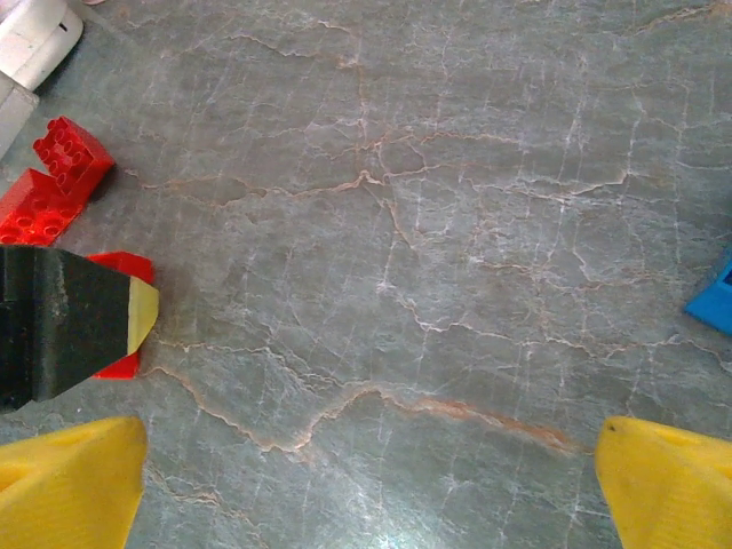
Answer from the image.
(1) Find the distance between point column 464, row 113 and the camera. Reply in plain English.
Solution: Point column 464, row 113 has a depth from the camera of 193 mm.
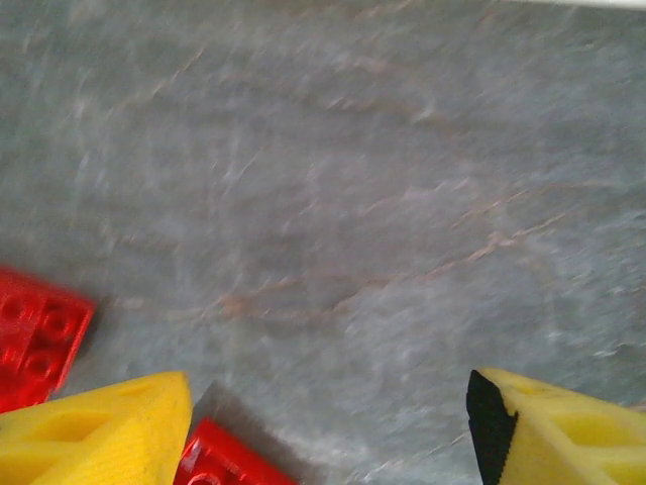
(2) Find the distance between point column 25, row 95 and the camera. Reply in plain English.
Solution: Point column 25, row 95 has a depth from the camera of 167 mm.
